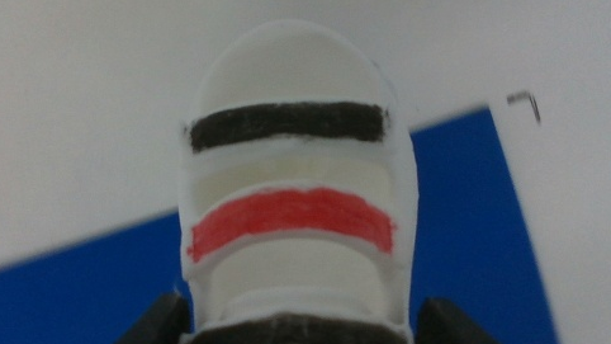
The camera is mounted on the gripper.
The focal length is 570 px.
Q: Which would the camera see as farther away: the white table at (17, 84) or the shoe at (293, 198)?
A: The white table lies farther out.
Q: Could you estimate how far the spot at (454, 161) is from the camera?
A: That's 20 cm.
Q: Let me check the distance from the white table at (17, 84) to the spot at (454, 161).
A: I get 15 cm.
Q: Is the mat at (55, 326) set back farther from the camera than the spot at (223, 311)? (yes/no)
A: yes
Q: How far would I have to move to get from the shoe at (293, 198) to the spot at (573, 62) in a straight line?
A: The distance is about 14 cm.
